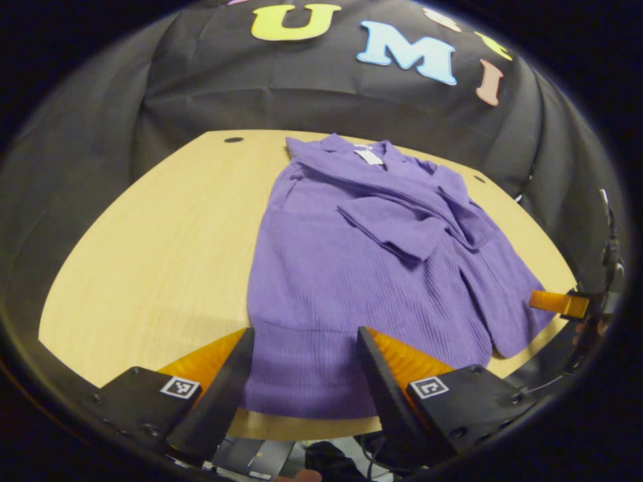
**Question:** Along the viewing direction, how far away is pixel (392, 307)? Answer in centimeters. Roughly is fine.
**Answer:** Approximately 19 centimeters.

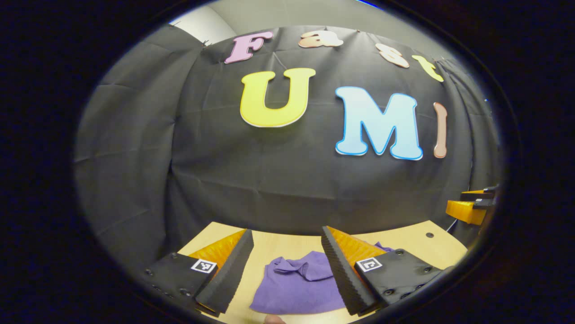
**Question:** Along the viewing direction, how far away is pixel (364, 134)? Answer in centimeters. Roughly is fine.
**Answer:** Approximately 49 centimeters.

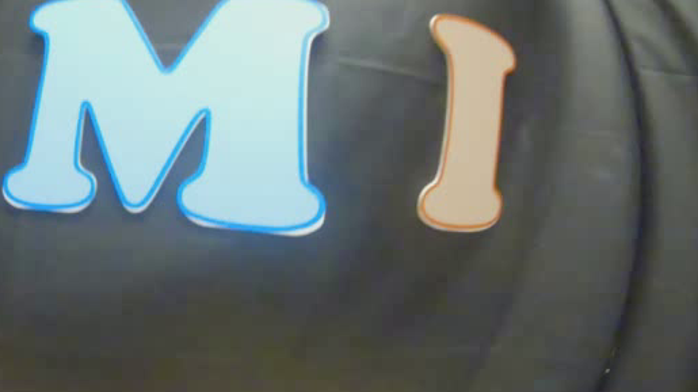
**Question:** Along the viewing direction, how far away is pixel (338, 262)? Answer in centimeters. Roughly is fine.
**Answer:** Approximately 47 centimeters.

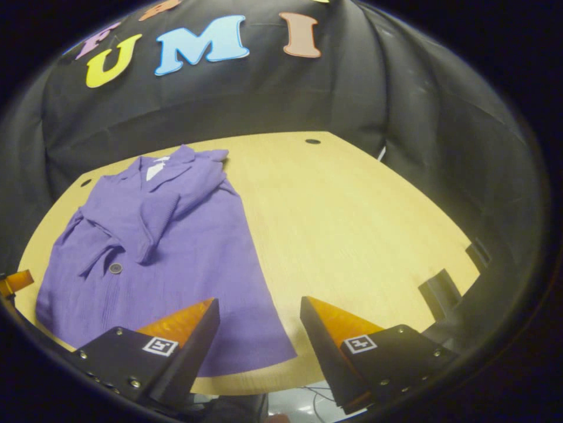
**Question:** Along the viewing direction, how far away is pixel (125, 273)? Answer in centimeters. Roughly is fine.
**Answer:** Approximately 17 centimeters.

